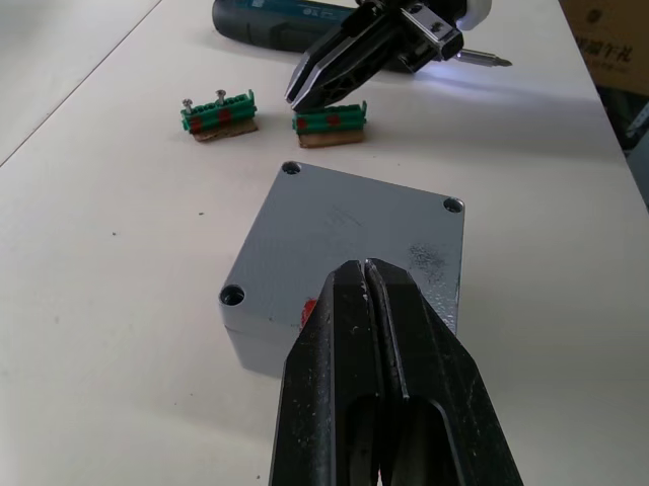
Q1. What's the distance to the flat grey square lid at (351, 244) from the camera position? [centimetres] No need to be exact.
A1. 15

Q2. Please determine how far apart the dark blue-black pen-shaped electric screwdriver at (285, 19) and the flat grey square lid at (351, 244) are. [centimetres] No need to be exact.
A2. 24

Q3. Say whether the surface at (103, 51) is located less than 13 cm from the camera that shot this. Yes or no?
A3. no

Q4. Which one's nearer, the surface at (379, 134) or the surface at (81, 267)?
A4. surface at (81, 267)

Q5. please estimate depth for the surface at (204, 101)
[centimetres] No need to be exact.
A5. 28

